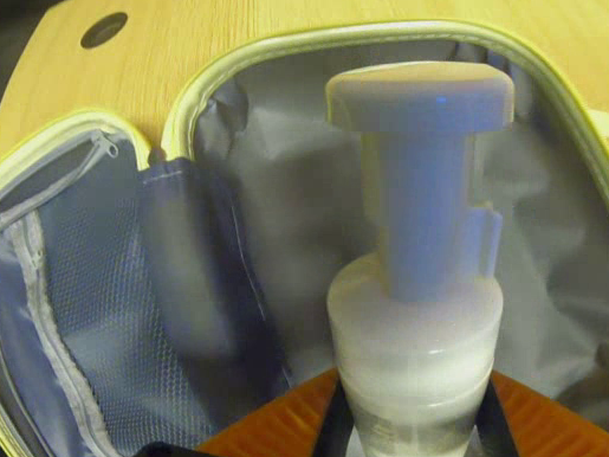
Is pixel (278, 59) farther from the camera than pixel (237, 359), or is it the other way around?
pixel (278, 59)
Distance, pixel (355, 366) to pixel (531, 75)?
212 millimeters
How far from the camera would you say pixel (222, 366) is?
161 millimeters
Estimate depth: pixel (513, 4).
272 millimeters
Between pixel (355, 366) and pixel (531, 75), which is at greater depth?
pixel (531, 75)
